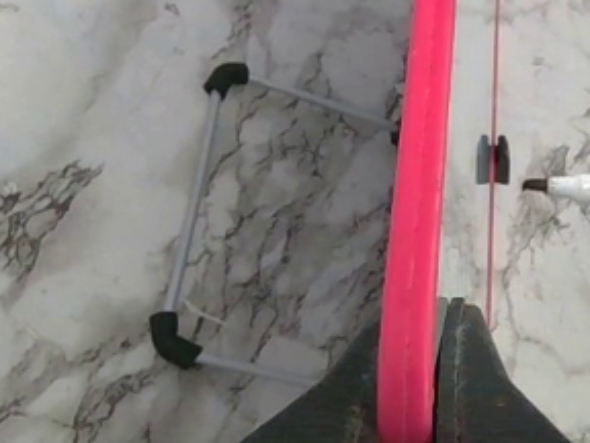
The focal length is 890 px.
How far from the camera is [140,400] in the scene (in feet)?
1.156

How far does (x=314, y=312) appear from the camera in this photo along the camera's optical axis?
407 mm

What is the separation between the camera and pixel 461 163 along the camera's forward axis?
0.496 meters

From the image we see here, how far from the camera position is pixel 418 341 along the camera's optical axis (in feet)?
0.335

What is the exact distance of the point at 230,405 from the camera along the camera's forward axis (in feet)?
1.208

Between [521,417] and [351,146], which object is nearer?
[521,417]

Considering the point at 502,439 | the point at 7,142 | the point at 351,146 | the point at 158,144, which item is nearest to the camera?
the point at 502,439

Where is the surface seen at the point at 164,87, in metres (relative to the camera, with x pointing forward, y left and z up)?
(0.426, 0.057, 0.062)

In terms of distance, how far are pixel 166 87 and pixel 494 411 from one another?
0.352 metres

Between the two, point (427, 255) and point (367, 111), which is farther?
point (367, 111)

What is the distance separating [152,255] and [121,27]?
0.378 ft

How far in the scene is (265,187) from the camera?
426 mm

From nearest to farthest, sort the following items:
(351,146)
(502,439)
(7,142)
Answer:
1. (502,439)
2. (7,142)
3. (351,146)

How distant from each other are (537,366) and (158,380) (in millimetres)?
206

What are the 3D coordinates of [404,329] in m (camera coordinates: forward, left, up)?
(0.103, -0.013, -0.012)

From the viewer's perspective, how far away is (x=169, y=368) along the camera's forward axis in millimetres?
363

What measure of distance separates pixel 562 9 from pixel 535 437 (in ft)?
1.977

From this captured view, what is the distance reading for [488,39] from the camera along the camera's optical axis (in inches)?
22.34

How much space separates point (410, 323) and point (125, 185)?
0.303 m

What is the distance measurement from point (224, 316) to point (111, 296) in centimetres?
4.7

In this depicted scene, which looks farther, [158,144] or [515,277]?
[515,277]

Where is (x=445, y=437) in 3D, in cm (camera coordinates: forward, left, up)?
(9.0, -1.6, -2.2)

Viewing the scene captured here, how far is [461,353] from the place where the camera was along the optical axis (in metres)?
0.114
